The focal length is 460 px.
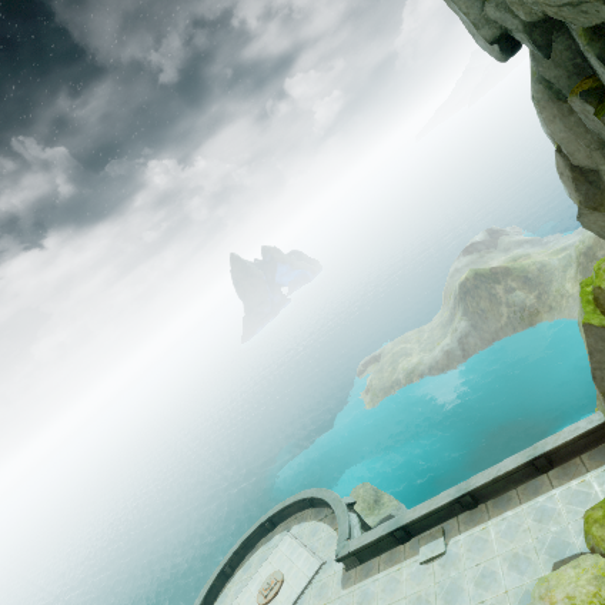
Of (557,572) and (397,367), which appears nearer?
(557,572)

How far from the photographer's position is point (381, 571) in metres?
22.4

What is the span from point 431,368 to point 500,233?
27248mm

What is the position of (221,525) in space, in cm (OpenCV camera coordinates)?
(-1344, 3722, 8107)

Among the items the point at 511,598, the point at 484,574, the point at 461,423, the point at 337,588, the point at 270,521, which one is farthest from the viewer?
the point at 461,423

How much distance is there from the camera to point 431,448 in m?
50.1

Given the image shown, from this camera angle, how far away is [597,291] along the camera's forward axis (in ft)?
51.4

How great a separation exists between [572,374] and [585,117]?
3896 cm

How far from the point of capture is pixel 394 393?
61605 mm

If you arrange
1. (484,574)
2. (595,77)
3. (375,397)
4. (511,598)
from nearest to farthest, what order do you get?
(595,77) → (511,598) → (484,574) → (375,397)

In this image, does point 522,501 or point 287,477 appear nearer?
point 522,501

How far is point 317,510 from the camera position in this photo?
101ft

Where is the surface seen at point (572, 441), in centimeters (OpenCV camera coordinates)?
(1109, 558, 1916)

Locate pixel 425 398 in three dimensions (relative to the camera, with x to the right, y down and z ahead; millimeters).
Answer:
(15333, 11552, 57428)

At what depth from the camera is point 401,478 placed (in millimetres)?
50026

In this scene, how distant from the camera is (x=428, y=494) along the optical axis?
1879 inches

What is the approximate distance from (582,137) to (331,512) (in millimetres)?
25085

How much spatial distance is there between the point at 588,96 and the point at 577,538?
14.9 m

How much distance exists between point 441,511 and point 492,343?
35.8m

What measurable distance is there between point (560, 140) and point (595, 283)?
19.4 feet

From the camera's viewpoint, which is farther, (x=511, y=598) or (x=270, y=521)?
(x=270, y=521)

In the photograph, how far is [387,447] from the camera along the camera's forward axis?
56.3 m

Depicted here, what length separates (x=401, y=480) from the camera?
49.9 meters
